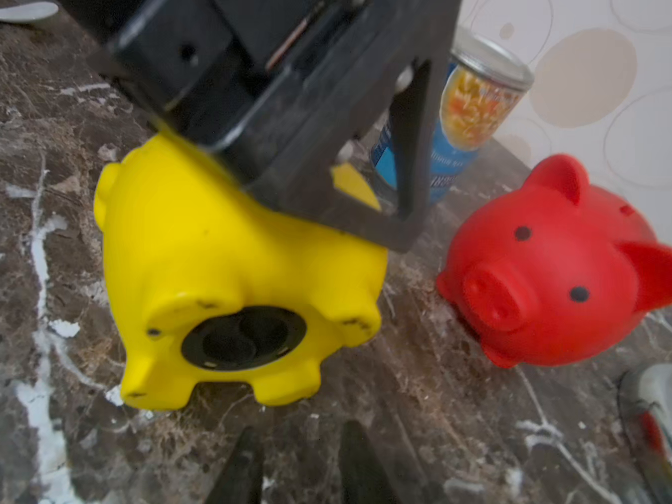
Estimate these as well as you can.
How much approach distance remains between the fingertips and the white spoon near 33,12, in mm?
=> 264 millimetres
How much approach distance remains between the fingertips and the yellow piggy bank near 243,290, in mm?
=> 16 millimetres
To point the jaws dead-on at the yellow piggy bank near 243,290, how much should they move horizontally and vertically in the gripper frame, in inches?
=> left by 0.6 inches and up by 1.5 inches
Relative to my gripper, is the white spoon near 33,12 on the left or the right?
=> left
